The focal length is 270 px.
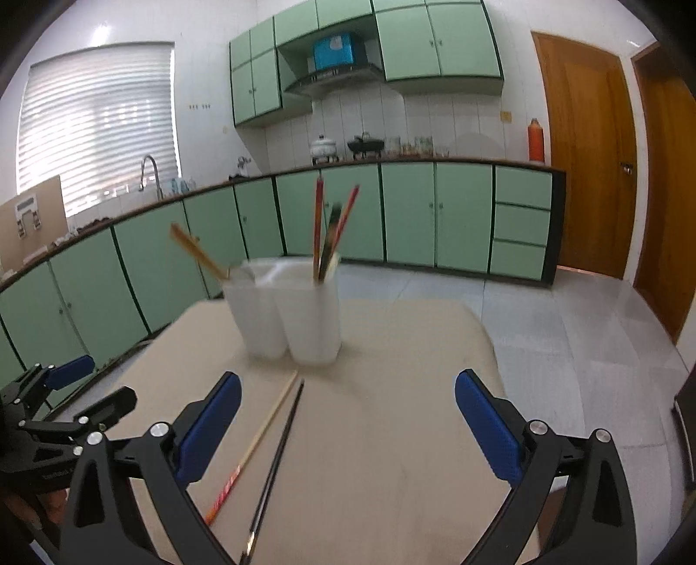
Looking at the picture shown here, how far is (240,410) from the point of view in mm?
271

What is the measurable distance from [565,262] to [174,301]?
2838 millimetres

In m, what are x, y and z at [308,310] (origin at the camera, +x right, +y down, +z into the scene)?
(-0.044, 0.016, 0.292)

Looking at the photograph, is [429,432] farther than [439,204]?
No

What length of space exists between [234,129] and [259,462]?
2.703 meters

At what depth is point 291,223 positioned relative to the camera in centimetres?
210.1

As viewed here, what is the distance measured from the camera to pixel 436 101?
1.572 metres

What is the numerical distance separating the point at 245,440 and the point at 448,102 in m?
2.253

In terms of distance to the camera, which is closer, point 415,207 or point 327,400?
point 327,400

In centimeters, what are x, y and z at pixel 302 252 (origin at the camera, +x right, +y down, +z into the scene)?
(-37.6, -36.1, 219.0)

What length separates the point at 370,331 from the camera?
392mm

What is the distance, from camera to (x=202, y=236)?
1472mm

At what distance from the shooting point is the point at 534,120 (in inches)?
45.67

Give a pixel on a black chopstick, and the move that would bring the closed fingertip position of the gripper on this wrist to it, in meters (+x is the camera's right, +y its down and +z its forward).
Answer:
(279, 456), offset (-0.067, 0.115, 0.086)

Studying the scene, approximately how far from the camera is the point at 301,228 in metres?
2.076

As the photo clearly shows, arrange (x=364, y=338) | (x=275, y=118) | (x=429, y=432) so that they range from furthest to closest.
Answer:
1. (x=275, y=118)
2. (x=364, y=338)
3. (x=429, y=432)

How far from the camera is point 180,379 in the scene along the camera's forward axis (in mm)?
318

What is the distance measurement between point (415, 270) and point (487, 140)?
117.0cm
